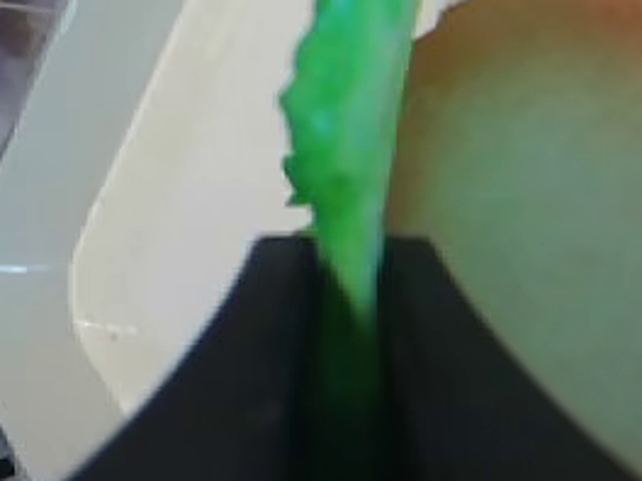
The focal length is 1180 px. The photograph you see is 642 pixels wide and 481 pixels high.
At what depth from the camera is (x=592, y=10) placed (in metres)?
0.18

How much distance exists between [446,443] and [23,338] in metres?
0.22

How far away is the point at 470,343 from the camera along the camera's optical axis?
96 millimetres

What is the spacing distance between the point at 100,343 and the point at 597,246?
14.7 cm

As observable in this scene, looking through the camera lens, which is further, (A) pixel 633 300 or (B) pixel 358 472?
(A) pixel 633 300

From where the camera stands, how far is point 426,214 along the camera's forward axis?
201 millimetres

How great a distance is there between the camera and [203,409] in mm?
87

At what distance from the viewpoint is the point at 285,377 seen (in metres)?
0.09

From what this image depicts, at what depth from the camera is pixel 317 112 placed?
0.367 feet

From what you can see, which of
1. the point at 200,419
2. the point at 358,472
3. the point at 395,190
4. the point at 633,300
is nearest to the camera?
the point at 200,419

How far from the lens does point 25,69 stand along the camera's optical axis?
1.022ft

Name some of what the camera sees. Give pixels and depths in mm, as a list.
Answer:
- lettuce (363, 37): 114 mm

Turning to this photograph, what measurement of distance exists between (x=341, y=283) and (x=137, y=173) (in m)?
0.18

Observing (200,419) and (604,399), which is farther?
(604,399)

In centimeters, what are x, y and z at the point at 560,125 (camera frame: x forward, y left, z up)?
(18.3, -3.7, 1.8)

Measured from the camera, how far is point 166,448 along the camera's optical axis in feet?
0.27

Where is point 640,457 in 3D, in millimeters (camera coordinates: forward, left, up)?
(174, -45, -30)
